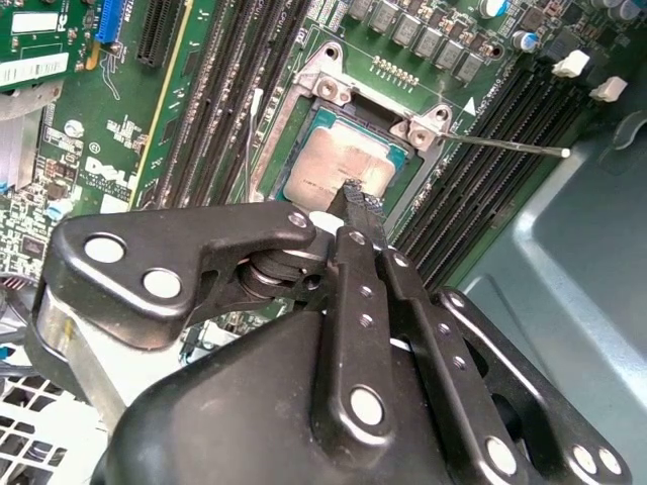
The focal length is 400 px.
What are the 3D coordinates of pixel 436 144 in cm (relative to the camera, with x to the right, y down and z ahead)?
(5.3, -4.4, 18.6)

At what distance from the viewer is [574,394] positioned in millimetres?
139

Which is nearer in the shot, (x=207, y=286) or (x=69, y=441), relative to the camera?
(x=207, y=286)

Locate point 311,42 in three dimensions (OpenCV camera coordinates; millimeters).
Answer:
(-4, -82, 166)

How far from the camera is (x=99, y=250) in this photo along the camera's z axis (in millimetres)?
67

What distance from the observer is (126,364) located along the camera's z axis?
0.209 ft

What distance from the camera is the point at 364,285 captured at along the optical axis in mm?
94

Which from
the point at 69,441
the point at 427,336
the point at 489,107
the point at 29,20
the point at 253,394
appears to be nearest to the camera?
the point at 253,394

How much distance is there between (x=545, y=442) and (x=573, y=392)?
0.07 metres

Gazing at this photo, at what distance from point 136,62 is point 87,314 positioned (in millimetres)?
144

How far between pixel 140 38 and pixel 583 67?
0.18m

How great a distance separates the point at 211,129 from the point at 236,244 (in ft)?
0.36

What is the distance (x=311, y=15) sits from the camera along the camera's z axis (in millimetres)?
161

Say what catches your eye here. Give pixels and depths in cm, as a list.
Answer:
- thin socket lever (506, 144): 13.8 cm

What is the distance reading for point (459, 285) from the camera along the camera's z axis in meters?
0.22

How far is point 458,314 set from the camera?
11.3cm

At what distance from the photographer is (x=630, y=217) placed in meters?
0.15

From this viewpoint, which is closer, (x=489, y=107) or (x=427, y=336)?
(x=427, y=336)
